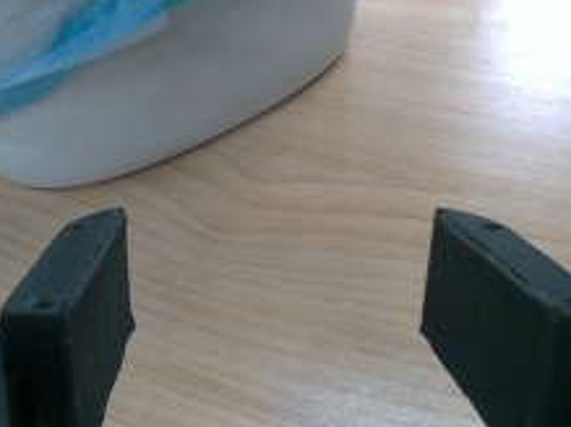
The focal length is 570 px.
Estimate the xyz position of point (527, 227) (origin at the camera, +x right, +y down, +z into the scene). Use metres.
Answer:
(0.072, 0.004, 0.178)

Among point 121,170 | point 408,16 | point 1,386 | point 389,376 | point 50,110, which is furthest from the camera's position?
point 408,16

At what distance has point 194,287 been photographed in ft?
0.54

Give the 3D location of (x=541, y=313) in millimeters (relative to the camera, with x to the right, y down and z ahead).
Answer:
(32, 13, 74)

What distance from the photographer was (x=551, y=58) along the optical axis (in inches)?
9.44

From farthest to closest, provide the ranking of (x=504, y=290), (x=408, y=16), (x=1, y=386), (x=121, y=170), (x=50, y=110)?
(x=408, y=16)
(x=121, y=170)
(x=50, y=110)
(x=504, y=290)
(x=1, y=386)

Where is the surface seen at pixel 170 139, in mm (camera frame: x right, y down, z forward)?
(-40, -26, 195)

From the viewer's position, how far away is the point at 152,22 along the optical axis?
14.6 cm

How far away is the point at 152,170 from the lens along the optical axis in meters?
0.20

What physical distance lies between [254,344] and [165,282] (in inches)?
1.36

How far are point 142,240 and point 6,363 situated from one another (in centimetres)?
11.4

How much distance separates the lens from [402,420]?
0.14 m

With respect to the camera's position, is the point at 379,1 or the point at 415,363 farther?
the point at 379,1

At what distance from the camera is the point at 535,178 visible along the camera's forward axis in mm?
193

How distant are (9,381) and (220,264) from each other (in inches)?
4.22

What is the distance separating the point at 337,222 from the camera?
0.18 metres

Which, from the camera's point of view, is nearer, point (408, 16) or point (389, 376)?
point (389, 376)

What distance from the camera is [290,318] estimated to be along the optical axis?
0.516 feet

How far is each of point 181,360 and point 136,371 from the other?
0.039ft

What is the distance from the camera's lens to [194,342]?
153mm

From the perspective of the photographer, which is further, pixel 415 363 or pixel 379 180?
pixel 379 180

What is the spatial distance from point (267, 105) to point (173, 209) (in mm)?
58

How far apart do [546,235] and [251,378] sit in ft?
0.32
